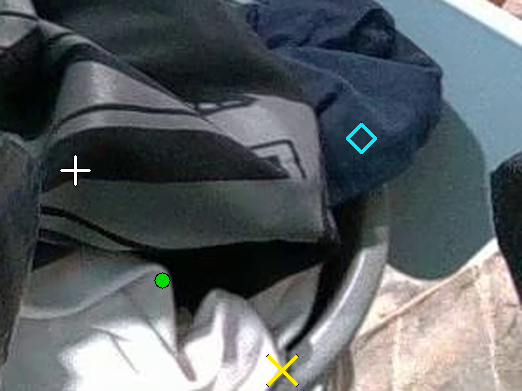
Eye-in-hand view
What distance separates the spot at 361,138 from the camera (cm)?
33.2 centimeters
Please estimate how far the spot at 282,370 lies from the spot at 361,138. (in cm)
11.4 centimeters
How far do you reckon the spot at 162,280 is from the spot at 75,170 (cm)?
7.9 centimeters
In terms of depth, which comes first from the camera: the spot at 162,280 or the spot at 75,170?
the spot at 75,170
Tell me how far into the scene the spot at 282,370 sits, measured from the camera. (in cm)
28.4 centimeters
